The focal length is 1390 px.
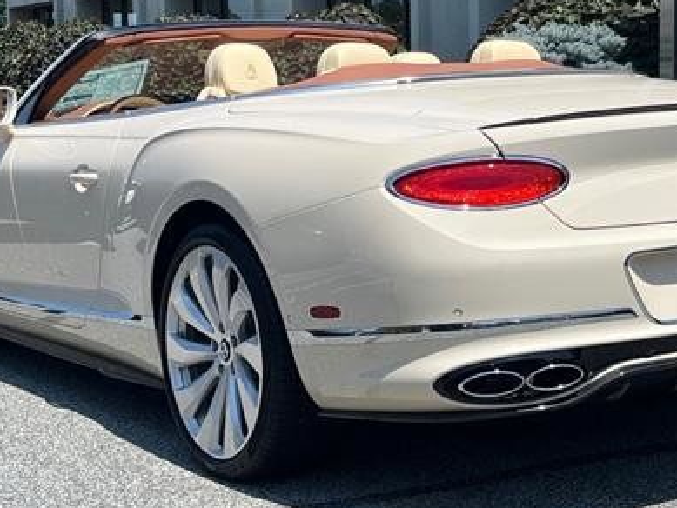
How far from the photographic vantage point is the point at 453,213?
12.1 feet

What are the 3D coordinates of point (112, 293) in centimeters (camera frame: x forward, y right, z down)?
(495, -79, 14)

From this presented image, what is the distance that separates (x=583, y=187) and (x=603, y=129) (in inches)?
6.9

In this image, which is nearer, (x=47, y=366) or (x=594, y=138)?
(x=594, y=138)

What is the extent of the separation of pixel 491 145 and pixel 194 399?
4.59 ft

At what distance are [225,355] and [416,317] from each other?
0.90 meters

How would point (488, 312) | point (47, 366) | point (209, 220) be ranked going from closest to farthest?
point (488, 312) < point (209, 220) < point (47, 366)

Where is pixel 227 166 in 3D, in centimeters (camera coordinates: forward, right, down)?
(424, -34, -27)

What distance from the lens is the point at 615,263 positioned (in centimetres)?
370

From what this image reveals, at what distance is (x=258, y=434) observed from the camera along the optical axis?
420 centimetres

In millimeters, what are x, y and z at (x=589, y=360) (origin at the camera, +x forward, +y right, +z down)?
(3681, 667, 285)

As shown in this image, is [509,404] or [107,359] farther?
[107,359]

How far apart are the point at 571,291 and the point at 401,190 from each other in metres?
0.53

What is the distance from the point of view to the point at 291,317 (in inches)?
156

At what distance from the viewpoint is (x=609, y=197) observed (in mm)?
3788

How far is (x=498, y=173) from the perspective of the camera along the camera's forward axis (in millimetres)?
3720

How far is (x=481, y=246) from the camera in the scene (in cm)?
364

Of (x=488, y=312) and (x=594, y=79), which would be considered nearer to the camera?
(x=488, y=312)

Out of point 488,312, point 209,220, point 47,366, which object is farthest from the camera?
point 47,366

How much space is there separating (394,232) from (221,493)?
3.71 ft

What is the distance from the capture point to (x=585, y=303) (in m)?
3.68

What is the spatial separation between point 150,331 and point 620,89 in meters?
1.75

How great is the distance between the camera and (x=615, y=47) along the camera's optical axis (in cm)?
1217
